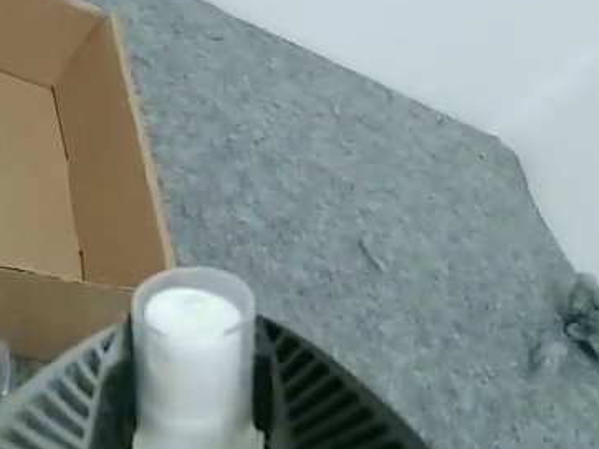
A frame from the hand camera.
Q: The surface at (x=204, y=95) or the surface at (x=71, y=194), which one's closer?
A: The surface at (x=71, y=194).
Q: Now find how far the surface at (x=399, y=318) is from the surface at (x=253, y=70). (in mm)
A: Approx. 238 mm.
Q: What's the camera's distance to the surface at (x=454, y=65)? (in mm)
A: Approx. 802 mm.
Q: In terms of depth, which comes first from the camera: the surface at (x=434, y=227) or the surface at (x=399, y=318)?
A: The surface at (x=399, y=318).
